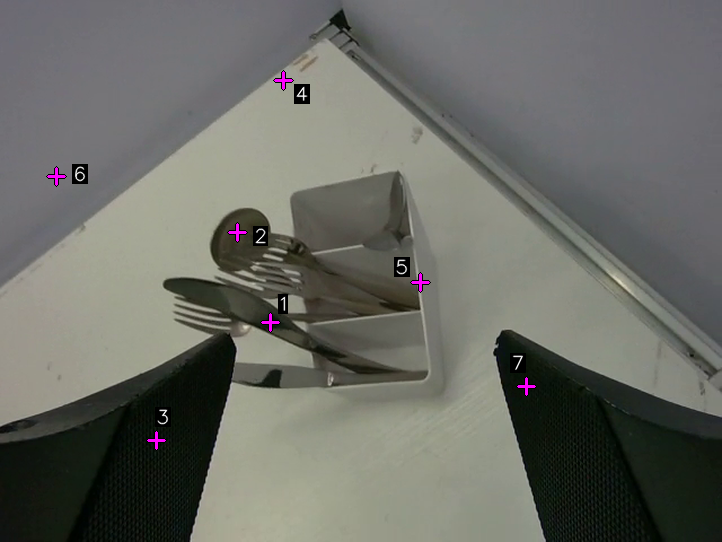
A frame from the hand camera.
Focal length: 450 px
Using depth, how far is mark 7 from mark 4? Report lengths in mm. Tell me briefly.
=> Approximately 606 millimetres.
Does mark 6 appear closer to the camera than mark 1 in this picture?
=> No.
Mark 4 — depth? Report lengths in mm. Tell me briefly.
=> Roughly 618 millimetres.
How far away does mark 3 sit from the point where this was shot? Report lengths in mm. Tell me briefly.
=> 94 millimetres from the camera.
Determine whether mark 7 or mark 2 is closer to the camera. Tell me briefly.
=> Should be mark 7.
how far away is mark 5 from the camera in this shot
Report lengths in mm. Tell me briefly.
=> Looks like 321 millimetres.
